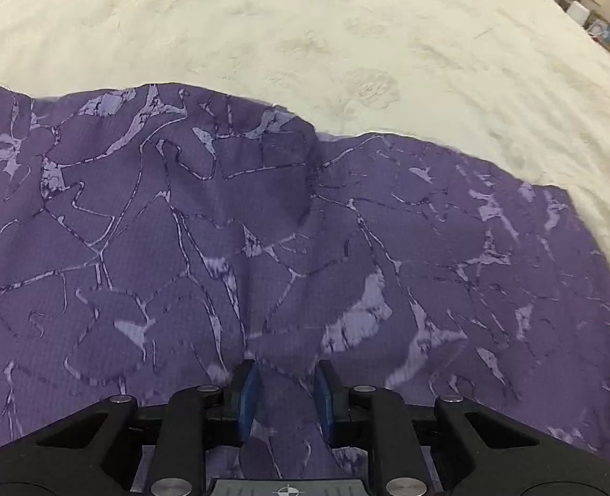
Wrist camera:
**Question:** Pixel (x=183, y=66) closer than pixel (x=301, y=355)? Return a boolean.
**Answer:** false

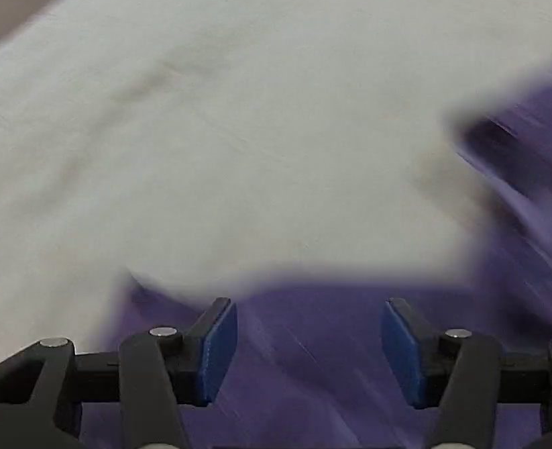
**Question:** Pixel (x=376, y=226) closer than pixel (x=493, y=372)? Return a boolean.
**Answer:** false

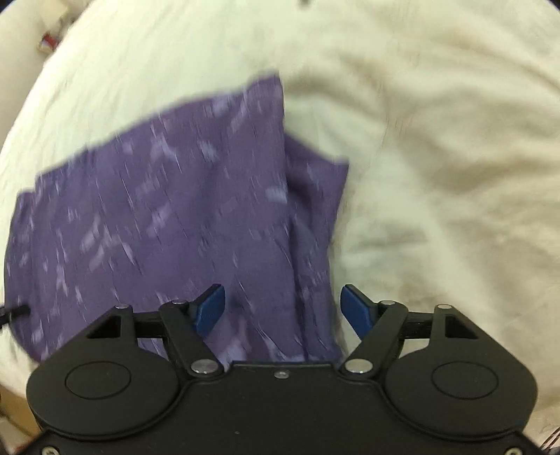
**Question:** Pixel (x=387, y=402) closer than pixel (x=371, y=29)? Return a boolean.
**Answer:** true

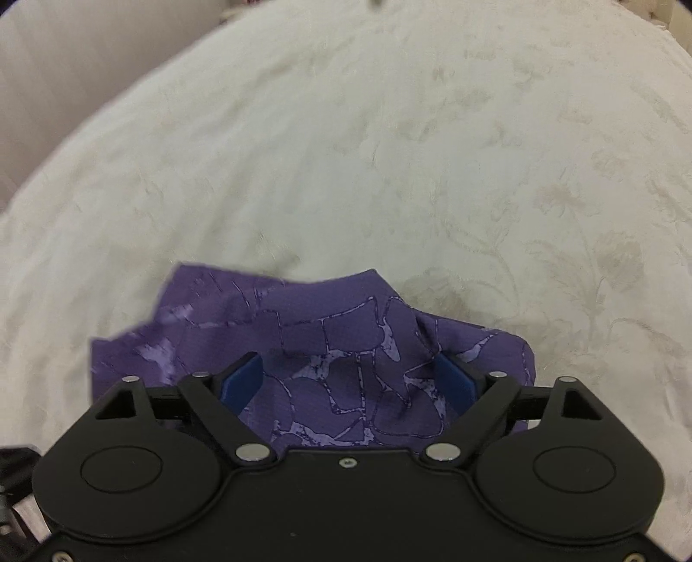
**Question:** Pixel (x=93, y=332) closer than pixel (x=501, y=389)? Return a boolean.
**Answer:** false

